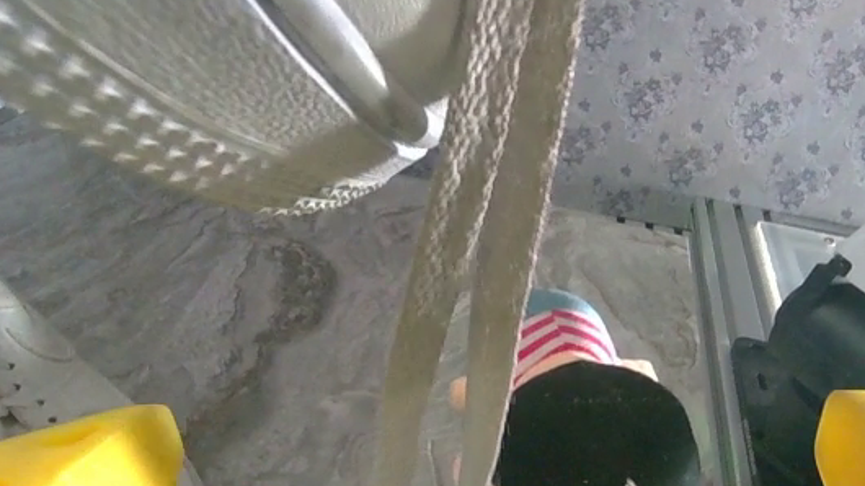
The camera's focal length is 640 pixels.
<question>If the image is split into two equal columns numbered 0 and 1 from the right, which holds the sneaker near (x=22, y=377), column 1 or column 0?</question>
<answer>Column 1.</answer>
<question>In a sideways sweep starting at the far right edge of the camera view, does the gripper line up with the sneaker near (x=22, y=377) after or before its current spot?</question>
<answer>After.</answer>
